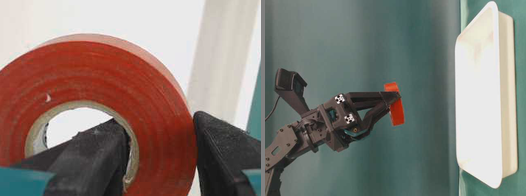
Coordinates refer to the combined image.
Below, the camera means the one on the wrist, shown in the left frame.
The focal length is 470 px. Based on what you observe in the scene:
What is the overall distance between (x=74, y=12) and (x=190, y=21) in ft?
0.280

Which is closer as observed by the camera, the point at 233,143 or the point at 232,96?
the point at 233,143

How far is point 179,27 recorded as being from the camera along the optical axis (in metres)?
0.345

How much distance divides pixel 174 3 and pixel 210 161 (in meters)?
0.238

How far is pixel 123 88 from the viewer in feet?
0.466

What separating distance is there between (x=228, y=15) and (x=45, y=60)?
0.225 meters

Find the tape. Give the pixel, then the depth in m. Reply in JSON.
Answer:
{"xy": [74, 74], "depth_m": 0.141}

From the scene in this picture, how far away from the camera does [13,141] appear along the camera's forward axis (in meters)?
0.147

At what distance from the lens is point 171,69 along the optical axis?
1.136ft

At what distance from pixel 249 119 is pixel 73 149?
9.84 inches

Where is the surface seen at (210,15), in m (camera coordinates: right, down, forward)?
(0.059, -0.061, 0.344)

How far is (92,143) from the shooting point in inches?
4.88

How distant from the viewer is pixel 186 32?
0.345 meters

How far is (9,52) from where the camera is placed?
35.0 cm

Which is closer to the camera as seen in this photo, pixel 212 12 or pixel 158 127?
pixel 158 127

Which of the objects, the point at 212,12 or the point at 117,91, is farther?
the point at 212,12

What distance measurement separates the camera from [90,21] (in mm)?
348

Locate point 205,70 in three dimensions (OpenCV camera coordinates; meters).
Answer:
(0.055, -0.020, 0.345)
